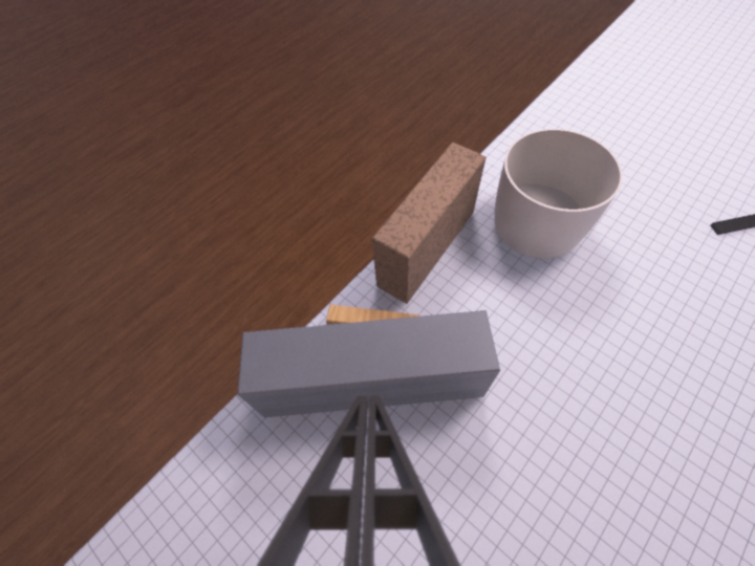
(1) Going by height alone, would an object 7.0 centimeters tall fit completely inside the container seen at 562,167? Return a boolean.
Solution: false
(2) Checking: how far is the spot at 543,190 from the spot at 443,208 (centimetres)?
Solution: 11.5
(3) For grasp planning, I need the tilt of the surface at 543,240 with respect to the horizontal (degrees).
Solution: 86
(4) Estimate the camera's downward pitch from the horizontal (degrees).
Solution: 60
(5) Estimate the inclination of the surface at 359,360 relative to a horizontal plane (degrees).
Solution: 0
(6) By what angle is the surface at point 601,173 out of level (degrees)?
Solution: 89
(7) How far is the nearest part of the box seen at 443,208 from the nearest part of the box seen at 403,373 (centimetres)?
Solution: 3.3
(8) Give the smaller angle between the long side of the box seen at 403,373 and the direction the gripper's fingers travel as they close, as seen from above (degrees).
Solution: 4
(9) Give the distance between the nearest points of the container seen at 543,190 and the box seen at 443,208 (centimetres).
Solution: 1.2
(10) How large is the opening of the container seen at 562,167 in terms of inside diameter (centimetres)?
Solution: 7.0
